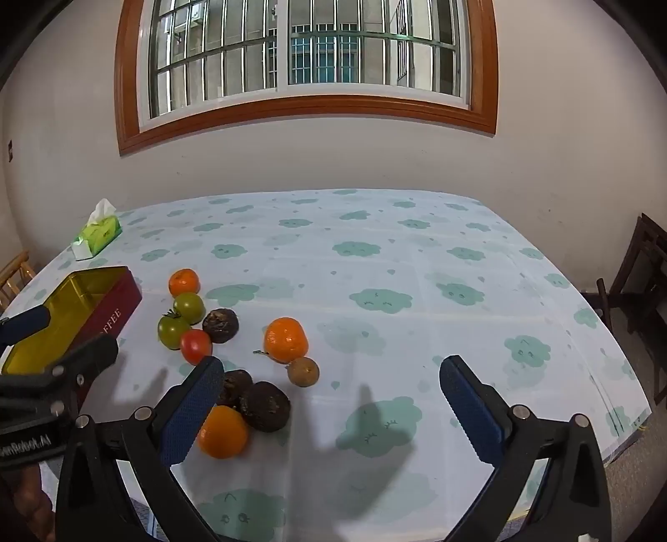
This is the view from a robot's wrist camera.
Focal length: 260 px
farthest of point <296, 406> and point <457, 123>	point <457, 123>
depth to point <247, 159> (cm)	79.0
point <411, 233> z-depth (cm)	43.7
point <439, 454> vs point <349, 360> closest	point <439, 454>
camera depth of point <481, 152> (cm)	71.1
Euclidean point <349, 360>–point <457, 123> (cm)	85.5
